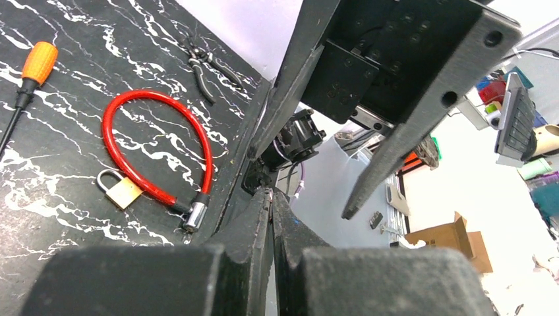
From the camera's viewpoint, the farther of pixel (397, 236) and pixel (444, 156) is pixel (444, 156).
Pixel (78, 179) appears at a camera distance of 14.3 inches.
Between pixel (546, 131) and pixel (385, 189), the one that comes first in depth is pixel (385, 189).
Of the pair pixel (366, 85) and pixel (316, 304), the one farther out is pixel (366, 85).
